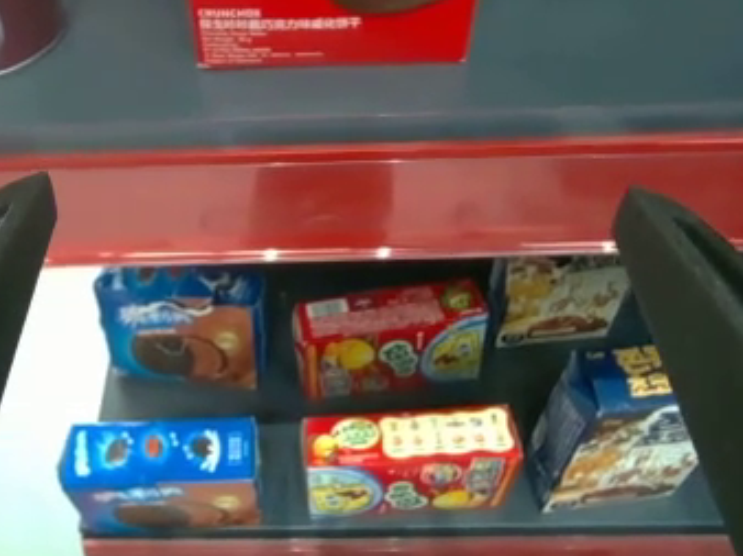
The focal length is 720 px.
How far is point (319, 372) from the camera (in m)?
0.595
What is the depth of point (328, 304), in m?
0.582
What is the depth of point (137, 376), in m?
0.642
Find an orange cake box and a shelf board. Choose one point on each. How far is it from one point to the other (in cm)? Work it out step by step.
Orange cake box: at (420, 458), depth ~ 49.9 cm
Shelf board: at (728, 29), depth ~ 26.0 cm
Gap across the image ~ 23.5 cm
Depth gap = 49.9 - 26.0 = 23.9 cm
Straight-line distance = sqrt(gap across the image**2 + depth gap**2) = sqrt(23.5**2 + 23.9**2) = 33.5 cm
